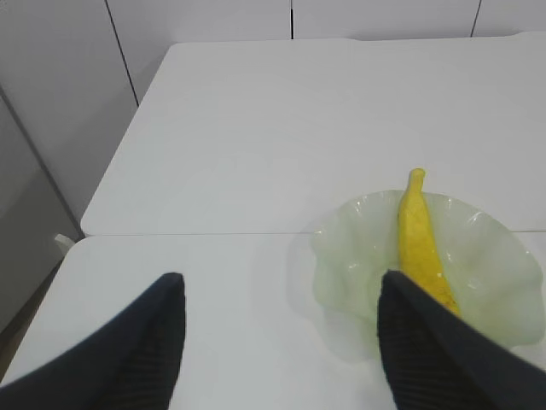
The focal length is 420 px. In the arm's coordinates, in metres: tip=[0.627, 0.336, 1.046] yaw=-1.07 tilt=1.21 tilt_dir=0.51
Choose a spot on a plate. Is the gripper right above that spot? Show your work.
Plate: pixel (486, 257)
Where the gripper would land: below the picture
Gap right in the picture ≈ 0.213 m
Gap up in the picture ≈ 0.219 m
Picture right, in the arm's axes = (cos(yaw), sin(yaw)) = (cos(-1.07), sin(-1.07)) = (0.480, -0.877)
Picture up, in the arm's axes = (-sin(yaw), cos(yaw)) = (0.877, 0.480)
Move = gap right × picture right + gap up × picture up = 0.213 × (0.480, -0.877) + 0.219 × (0.877, 0.480) = (0.294, -0.082) m
New position = tip + move = (0.627, 0.336) + (0.294, -0.082) = (0.921, 0.254) m
Length of the move = √(0.294² + (-0.082)²) = 0.305 m
Lined up (within 0.02 m)? 0.305 ≥ 0.02, so no
